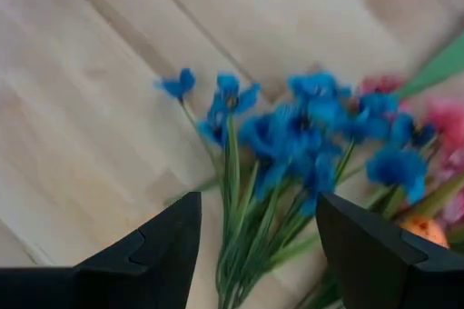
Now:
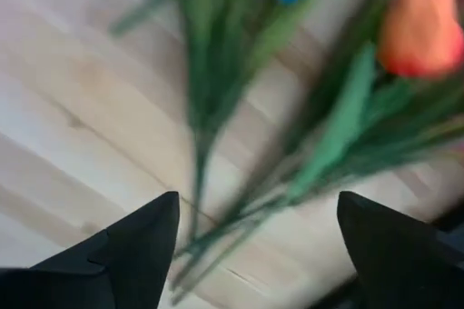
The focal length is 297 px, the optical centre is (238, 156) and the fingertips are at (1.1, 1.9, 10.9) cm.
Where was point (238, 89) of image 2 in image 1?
[259, 274]
